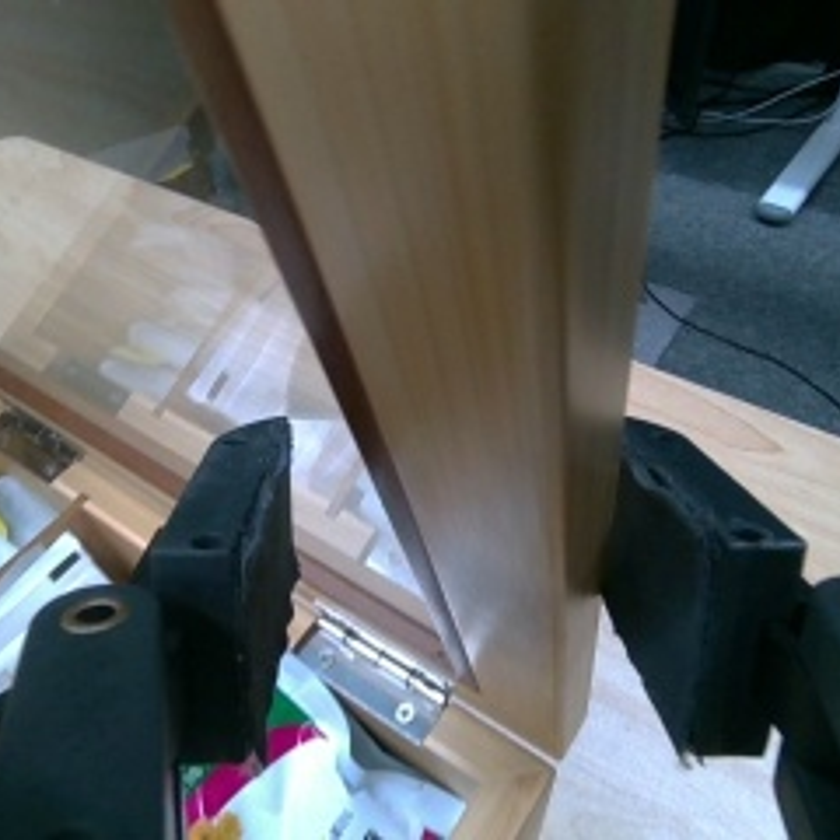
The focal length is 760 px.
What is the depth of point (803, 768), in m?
0.066
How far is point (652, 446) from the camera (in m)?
0.091
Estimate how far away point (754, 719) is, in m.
0.076
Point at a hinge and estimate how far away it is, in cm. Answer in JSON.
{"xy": [362, 670], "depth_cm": 18.3}
